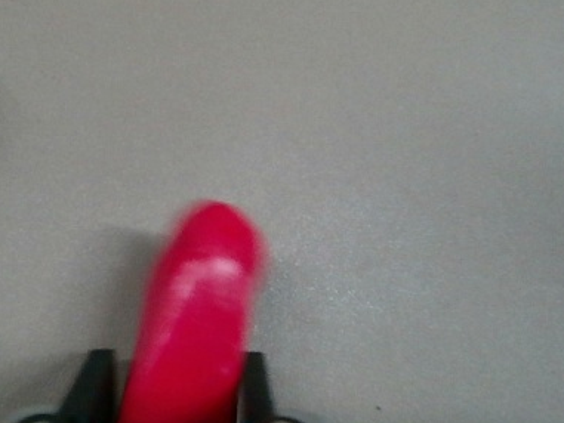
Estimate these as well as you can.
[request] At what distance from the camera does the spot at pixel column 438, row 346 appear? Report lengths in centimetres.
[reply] ~20.1 centimetres
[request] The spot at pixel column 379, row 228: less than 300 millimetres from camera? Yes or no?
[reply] yes
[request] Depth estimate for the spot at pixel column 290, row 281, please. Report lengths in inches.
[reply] ~7.4 inches
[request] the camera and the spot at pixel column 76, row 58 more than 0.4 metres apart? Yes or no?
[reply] no
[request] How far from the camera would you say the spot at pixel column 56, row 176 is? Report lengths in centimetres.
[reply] ~16.9 centimetres
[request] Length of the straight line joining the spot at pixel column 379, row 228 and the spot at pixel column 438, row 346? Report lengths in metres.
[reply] ~0.044 metres
